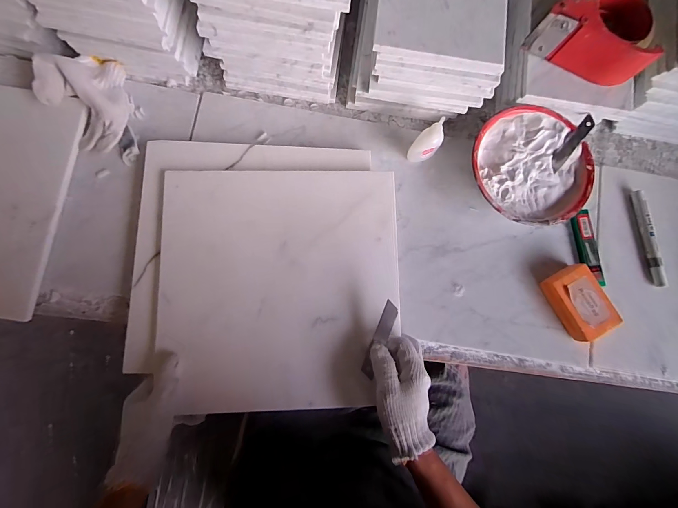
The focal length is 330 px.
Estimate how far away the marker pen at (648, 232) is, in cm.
48.4
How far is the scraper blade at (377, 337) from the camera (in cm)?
40.0
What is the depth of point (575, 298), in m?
0.43
